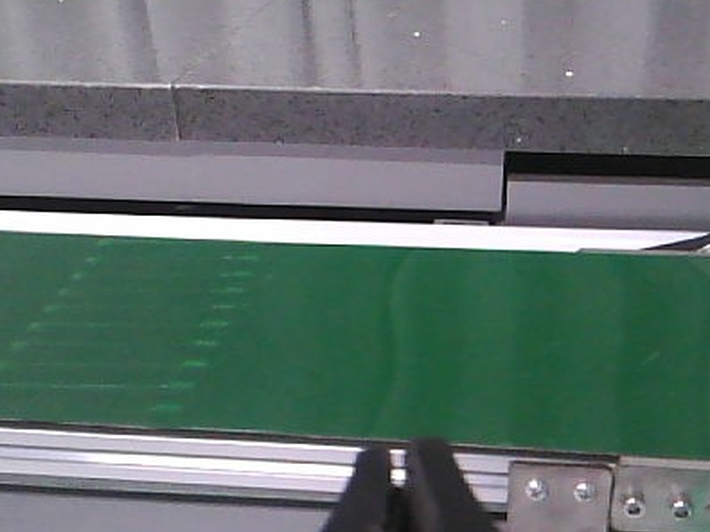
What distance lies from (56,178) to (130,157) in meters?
0.059

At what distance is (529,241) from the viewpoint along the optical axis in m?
0.587

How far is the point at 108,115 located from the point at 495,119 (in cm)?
25.7

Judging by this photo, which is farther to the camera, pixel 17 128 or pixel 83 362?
pixel 17 128

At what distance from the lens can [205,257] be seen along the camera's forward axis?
42.5cm

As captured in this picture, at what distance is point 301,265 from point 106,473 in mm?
139

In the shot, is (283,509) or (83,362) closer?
(83,362)

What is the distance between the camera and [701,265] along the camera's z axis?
0.405m

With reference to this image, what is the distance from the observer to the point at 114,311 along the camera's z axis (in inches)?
15.02

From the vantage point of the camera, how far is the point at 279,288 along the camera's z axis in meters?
0.396

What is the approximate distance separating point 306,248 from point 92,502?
0.147m

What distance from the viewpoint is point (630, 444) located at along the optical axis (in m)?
0.291

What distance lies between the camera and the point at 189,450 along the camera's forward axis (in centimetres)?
30.7

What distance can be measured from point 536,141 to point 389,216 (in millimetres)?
119

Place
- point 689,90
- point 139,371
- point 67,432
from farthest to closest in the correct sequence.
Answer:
1. point 689,90
2. point 139,371
3. point 67,432

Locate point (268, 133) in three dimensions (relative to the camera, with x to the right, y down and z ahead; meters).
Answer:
(-0.057, -0.088, 0.593)

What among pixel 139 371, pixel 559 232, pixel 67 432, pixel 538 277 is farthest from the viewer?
pixel 559 232

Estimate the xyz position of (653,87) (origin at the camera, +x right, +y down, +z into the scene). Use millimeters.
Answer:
(193, -116, 568)

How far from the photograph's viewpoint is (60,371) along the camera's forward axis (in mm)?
343

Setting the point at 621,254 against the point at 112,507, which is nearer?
the point at 112,507

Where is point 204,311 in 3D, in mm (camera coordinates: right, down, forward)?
(-64, 19, 379)

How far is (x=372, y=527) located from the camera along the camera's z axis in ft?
0.294

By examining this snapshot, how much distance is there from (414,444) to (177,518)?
284mm
